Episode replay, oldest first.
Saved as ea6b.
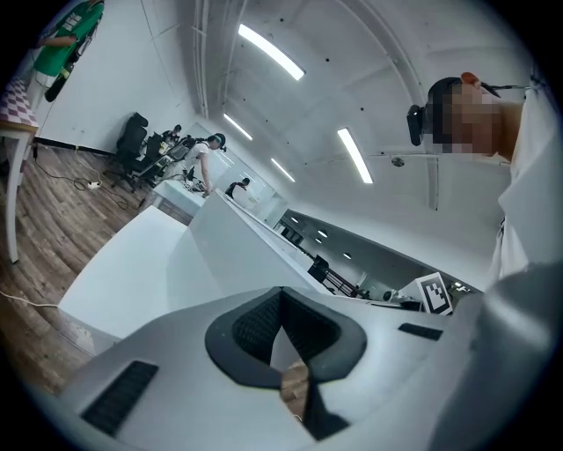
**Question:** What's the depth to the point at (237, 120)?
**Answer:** 4.28 meters

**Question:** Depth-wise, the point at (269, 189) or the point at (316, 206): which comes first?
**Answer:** The point at (316, 206)

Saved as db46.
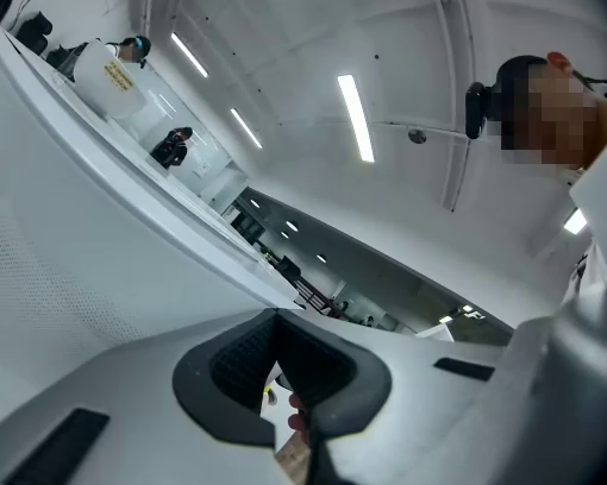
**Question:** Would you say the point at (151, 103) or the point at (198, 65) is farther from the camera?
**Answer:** The point at (151, 103)

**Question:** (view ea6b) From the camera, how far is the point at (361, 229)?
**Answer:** 3.25 meters

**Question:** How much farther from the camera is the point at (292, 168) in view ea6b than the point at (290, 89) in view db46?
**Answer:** 2.42 meters

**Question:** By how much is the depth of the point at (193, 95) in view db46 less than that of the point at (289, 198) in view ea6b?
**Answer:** 2.85 meters

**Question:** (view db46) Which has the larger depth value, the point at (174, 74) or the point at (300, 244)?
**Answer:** The point at (300, 244)

